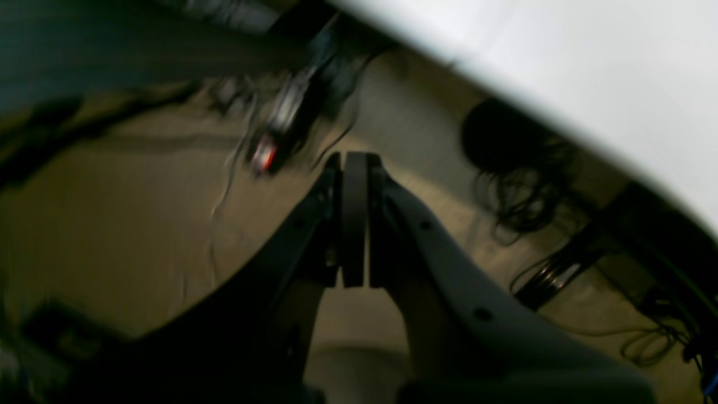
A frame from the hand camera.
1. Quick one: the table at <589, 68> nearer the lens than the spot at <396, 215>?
no
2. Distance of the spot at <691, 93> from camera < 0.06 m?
no
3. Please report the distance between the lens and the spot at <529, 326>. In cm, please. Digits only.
5.5
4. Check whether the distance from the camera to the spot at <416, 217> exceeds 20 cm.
no
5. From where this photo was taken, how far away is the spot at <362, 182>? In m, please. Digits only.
0.094
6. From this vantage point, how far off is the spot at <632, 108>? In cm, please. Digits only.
12.9
